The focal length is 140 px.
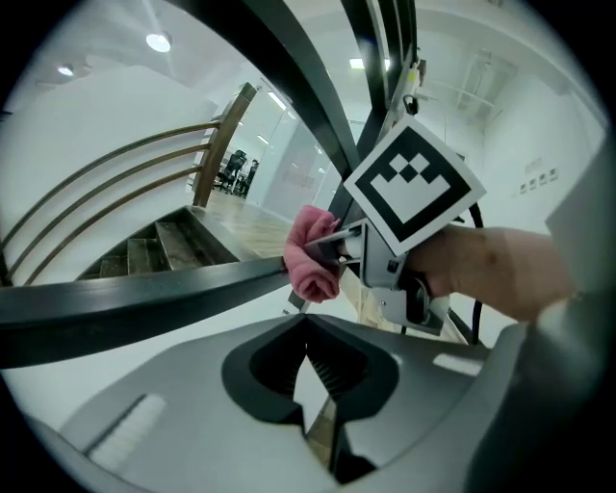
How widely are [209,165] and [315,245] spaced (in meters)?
1.298

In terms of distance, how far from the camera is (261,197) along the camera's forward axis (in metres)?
2.773

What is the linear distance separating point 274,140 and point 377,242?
10.129ft

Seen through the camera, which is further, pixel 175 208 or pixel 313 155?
pixel 313 155

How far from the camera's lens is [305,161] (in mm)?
2522

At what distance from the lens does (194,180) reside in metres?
0.969

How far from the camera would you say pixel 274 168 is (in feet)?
8.824

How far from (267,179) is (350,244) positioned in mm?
2967

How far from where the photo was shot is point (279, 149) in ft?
8.366

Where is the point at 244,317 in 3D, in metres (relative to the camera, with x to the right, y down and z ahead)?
(-0.118, 0.140, 0.261)

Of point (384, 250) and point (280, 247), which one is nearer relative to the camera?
point (384, 250)

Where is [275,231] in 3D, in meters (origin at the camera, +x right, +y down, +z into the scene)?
(-0.284, -0.151, 1.423)

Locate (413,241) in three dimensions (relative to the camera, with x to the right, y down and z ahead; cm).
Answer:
(7.8, -0.4, 9.0)

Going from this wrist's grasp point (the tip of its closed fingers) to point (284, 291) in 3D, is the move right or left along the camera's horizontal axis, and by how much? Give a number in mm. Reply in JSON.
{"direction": "left", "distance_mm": 61}

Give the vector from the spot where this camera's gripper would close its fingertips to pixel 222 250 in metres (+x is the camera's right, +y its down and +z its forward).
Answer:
(-0.412, -0.033, 0.558)

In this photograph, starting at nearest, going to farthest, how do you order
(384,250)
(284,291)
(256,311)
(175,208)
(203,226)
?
(384,250) → (256,311) → (284,291) → (203,226) → (175,208)

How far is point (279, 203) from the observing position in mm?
2783

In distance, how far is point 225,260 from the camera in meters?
0.671

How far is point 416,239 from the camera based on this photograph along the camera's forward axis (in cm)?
8.9

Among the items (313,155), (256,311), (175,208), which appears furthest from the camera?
(313,155)

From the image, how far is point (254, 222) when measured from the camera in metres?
1.413

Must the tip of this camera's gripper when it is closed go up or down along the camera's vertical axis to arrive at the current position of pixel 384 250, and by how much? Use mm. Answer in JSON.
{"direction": "up", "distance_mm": 50}

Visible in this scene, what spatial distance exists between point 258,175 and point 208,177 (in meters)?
1.680

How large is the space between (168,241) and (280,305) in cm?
86.4

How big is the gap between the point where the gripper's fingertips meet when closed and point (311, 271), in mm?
54

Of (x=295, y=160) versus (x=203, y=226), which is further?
(x=295, y=160)

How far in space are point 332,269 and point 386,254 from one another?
69 millimetres
